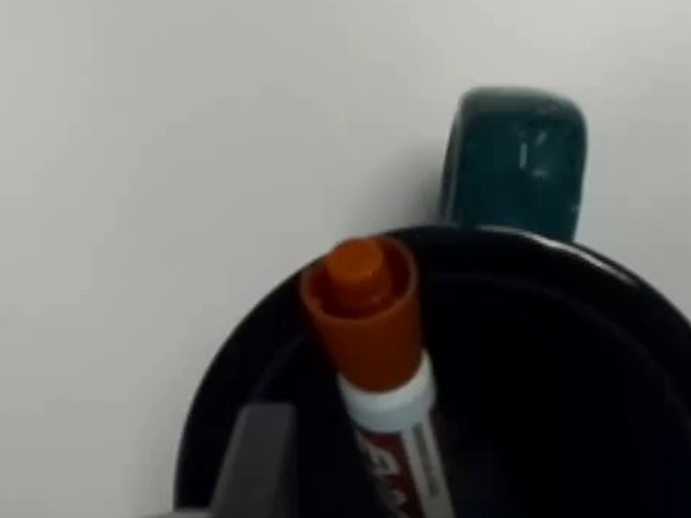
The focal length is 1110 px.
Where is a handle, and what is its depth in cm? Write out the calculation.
Pixel: (517, 157)
Endpoints: (447, 150), (585, 171)
Apparent size = √((585 - 447)² + (171 - 150)²) = 140 px
True size ≈ 2.7 cm
Depth = focal length × true size / apparent size = 1110 × 2.7 / 140 = 21.4 cm
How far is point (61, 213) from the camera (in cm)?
28.7
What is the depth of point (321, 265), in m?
0.185
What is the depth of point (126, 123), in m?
0.286
